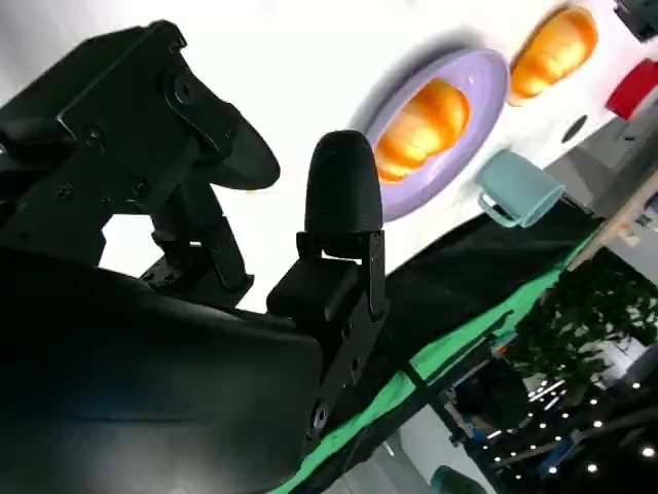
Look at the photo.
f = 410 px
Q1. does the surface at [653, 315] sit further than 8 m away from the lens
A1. nope

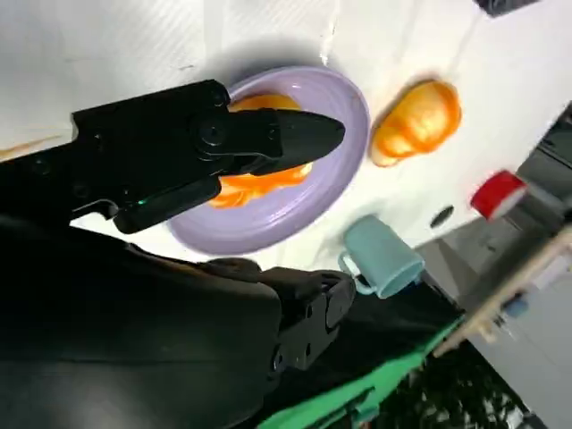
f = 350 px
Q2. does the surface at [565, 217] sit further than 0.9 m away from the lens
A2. yep

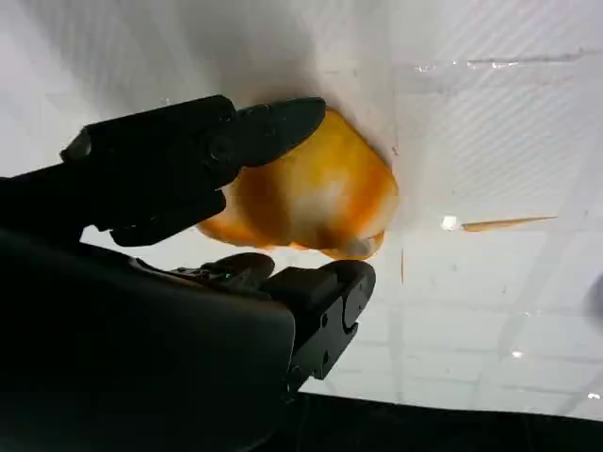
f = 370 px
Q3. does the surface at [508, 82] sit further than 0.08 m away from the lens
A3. yep

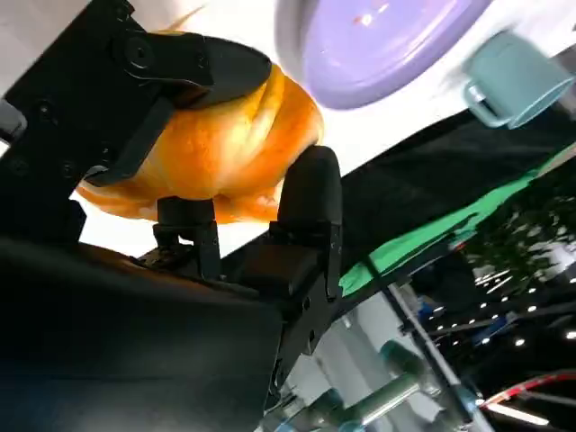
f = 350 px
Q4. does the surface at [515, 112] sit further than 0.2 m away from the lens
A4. yep

